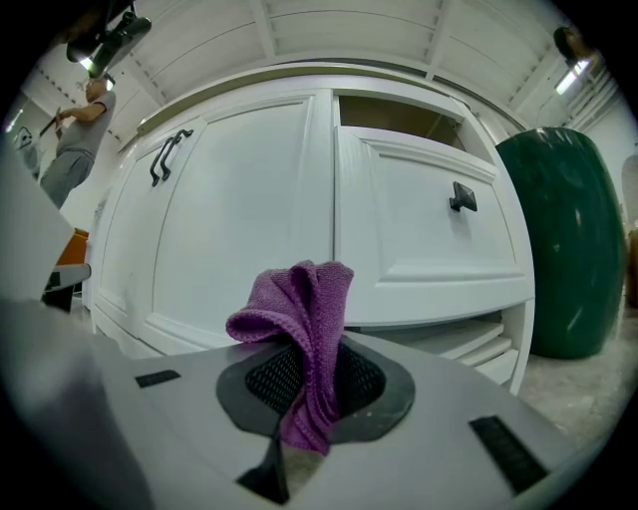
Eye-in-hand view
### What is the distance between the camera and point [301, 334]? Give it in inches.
Roughly 3.1 in.

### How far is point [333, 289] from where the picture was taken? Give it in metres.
Looks like 0.088 m.

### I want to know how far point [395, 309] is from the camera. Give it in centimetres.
10.7 cm.

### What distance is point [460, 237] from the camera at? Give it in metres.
0.124 m.

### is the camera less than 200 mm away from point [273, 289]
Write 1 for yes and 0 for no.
1

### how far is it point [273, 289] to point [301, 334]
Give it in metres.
0.031 m or so.

